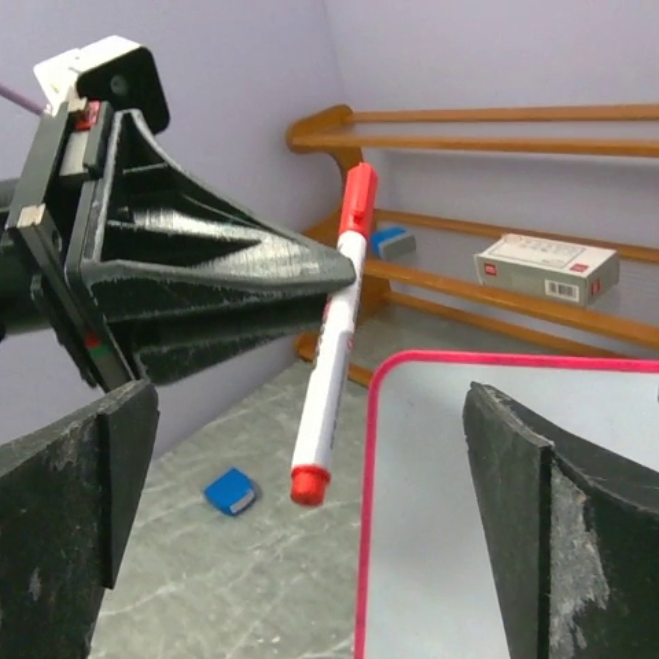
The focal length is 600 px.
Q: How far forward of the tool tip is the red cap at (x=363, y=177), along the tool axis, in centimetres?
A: approx. 10.5 centimetres
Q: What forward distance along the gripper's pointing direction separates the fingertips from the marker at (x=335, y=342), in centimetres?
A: approx. 2.9 centimetres
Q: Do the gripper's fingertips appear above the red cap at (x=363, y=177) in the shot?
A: no
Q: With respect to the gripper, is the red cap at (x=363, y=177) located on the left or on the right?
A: right
